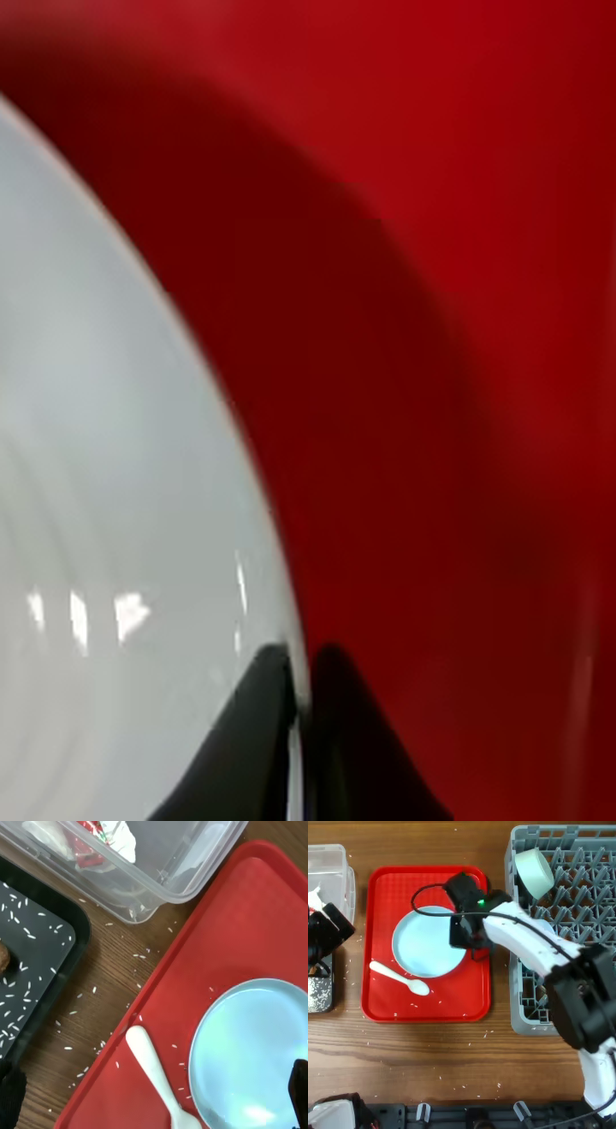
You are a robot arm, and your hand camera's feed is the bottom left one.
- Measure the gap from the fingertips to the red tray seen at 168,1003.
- Roughly 7.8 inches.
